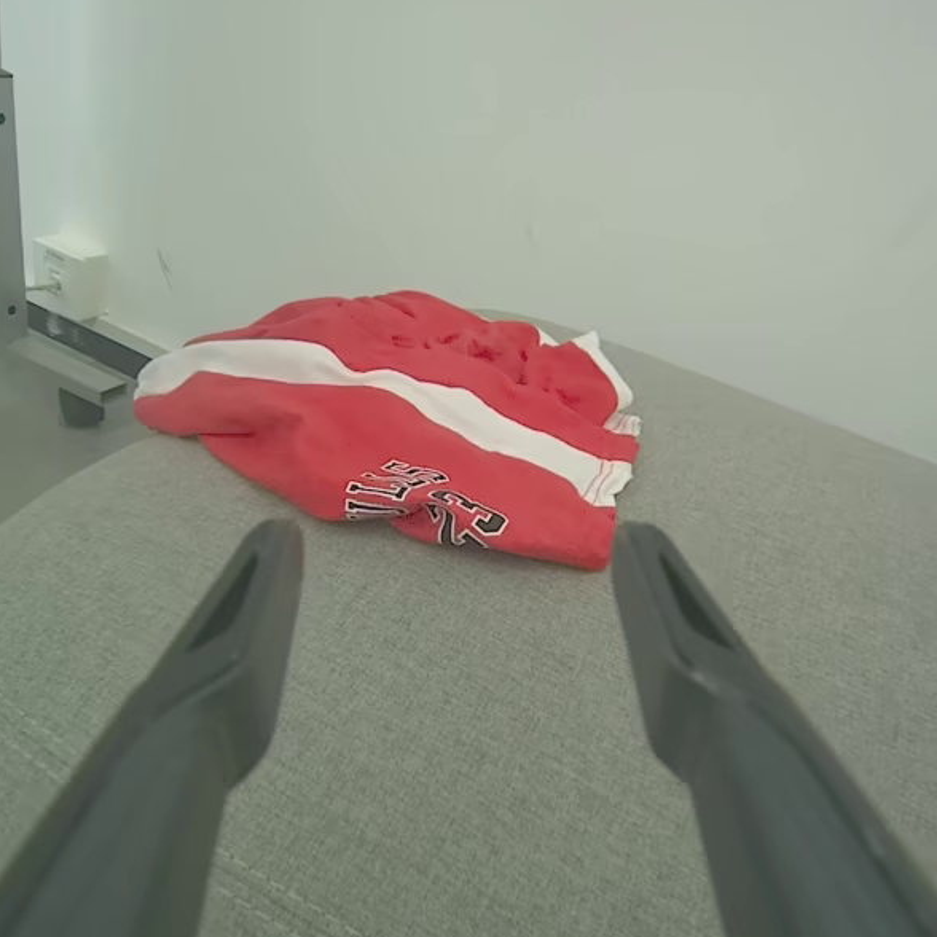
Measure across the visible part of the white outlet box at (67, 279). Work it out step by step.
True size ≈ 10.1 cm
Endpoints: (67, 236), (67, 317)
Size in the image = 317 − 236 = 81 px
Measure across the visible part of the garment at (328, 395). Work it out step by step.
True size ≈ 24.9 cm
Endpoints: (159, 358), (631, 463)
Size in the image = √((631 − 159)² + (463 − 358)²) = 484 px
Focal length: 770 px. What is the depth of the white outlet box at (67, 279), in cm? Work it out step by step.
Depth = focal length × true size ÷ size in the image = 770 × 10.1 ÷ 81 = 96.0 cm
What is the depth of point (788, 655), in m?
0.285
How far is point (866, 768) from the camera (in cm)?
25.0
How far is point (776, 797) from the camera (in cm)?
6.7
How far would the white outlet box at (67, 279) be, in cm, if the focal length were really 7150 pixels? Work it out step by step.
Depth = focal length × true size ÷ size in the image = 7150 × 10.1 ÷ 81 = 891.5 cm
